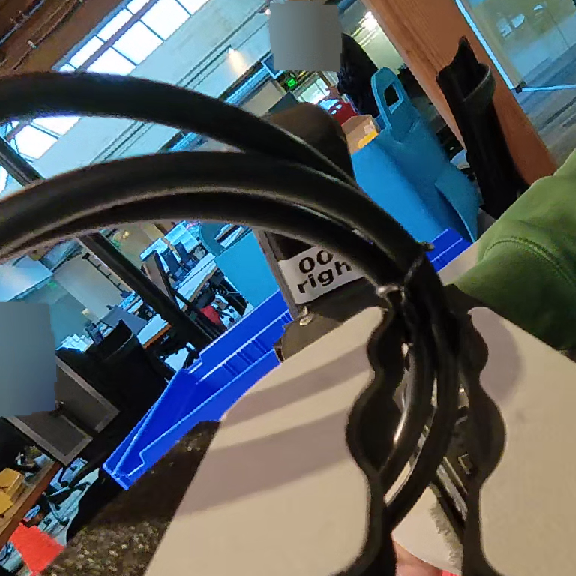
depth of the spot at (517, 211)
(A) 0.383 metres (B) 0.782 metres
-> A
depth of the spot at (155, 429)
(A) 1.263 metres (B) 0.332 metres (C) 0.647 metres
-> C
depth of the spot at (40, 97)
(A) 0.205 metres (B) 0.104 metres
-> B
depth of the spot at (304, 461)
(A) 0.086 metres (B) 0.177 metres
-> A
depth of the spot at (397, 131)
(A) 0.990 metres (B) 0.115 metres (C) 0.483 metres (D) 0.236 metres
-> A
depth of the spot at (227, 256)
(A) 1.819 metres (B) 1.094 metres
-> B
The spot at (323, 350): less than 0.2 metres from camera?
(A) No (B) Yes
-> B
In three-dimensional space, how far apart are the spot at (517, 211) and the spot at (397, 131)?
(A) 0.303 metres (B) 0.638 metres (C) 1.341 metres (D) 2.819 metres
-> B
